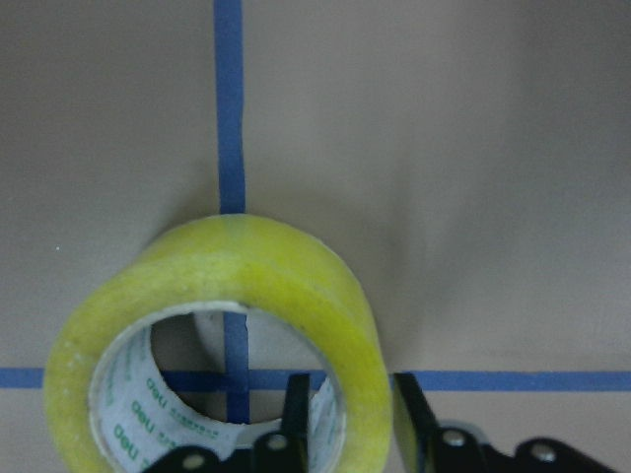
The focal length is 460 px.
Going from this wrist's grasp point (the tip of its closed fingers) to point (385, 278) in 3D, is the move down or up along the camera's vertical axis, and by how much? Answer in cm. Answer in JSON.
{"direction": "up", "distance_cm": 4.1}

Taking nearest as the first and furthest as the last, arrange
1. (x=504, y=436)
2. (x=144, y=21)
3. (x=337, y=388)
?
1. (x=337, y=388)
2. (x=144, y=21)
3. (x=504, y=436)

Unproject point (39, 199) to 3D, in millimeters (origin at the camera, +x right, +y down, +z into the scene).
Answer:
(-108, -15, 179)

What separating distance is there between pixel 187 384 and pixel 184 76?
0.416 feet

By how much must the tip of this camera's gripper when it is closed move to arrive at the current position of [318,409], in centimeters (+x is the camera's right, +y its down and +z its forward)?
(-1.1, 1.1, 2.2)

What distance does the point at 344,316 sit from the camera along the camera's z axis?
13.4 cm

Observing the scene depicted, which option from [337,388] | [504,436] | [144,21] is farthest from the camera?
[504,436]

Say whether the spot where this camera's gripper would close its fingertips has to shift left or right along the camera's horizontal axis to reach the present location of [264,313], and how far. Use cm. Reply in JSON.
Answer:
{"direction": "left", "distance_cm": 2.7}

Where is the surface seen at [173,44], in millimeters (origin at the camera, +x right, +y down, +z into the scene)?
(-52, -70, 165)

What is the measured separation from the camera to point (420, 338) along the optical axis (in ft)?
0.63

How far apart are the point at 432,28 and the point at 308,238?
0.291 ft

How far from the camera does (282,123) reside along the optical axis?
17.2 centimetres

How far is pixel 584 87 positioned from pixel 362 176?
8.8cm

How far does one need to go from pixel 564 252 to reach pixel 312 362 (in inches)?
4.44

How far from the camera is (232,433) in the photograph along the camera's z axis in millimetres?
199

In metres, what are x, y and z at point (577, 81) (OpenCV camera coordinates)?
(0.096, -0.058, 0.168)

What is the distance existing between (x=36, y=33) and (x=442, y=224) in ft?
0.55

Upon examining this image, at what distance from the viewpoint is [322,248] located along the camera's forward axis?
17.7cm

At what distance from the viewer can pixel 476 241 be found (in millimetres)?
183

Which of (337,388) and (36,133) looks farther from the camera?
(36,133)

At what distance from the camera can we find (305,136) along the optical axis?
0.17 meters

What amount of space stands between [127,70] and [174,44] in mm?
20

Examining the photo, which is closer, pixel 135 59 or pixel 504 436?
pixel 135 59

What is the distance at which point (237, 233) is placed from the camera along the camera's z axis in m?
0.15

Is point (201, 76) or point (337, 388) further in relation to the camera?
point (201, 76)

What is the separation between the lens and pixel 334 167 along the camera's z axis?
0.577ft

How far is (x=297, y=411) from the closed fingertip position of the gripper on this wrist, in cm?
3.4
